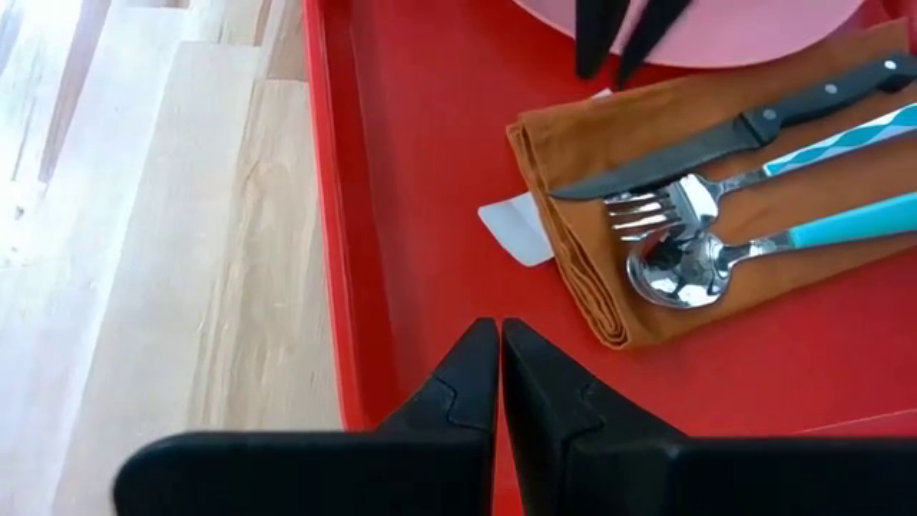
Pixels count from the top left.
In this image, is the spoon at pixel x=691, y=270 less than 4.4 inches from the tips of the fingers?
a. Yes
b. No
b
sideways offset the dark-handled knife at pixel x=717, y=141 vs gripper
a. 4.6 inches to the right
b. 4.6 inches to the left
a
Relative to my gripper, is the small pale tag at pixel x=517, y=228 on the left or the right?
a. left
b. right
b
Quick one: fingertip distance to the brown napkin at pixel x=665, y=323?
a. 5.0 inches
b. 2.5 inches
a
In which lateral direction, left or right, does the fork at pixel x=717, y=194 sit relative to the gripper?
a. left
b. right
b
What's the forward offset of the small pale tag at pixel x=517, y=228 from the fingertips along the tool axis?
a. 7.5 inches
b. 19.2 inches
c. 12.0 inches
d. 4.7 inches
d
how far forward along the gripper's axis is the fork at pixel x=717, y=194 relative to the finger tips
a. 5.1 inches
b. 2.8 inches
a
